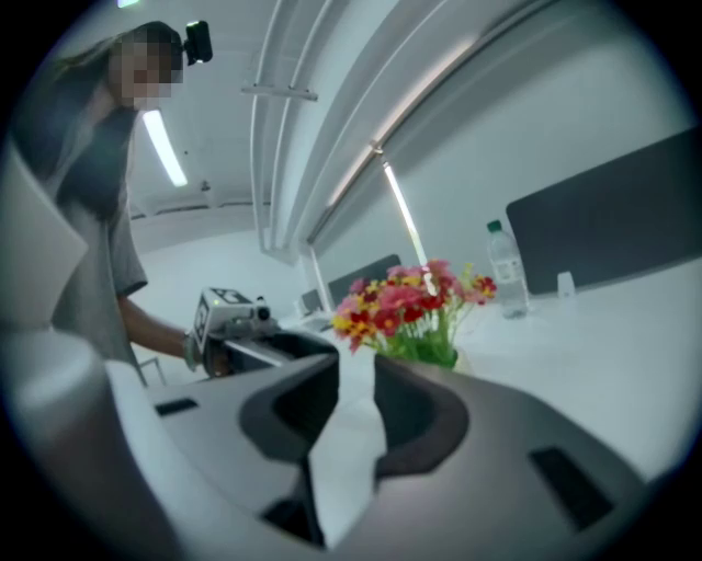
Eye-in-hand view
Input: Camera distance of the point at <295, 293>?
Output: 2.893 m.
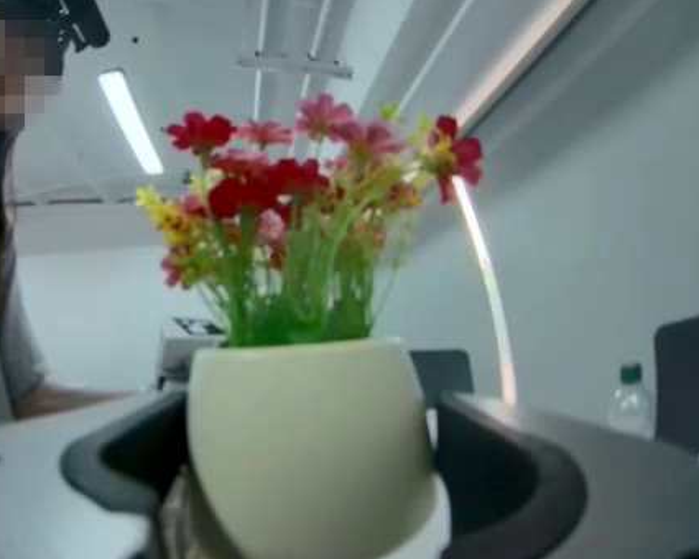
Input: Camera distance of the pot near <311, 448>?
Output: 0.067 m.
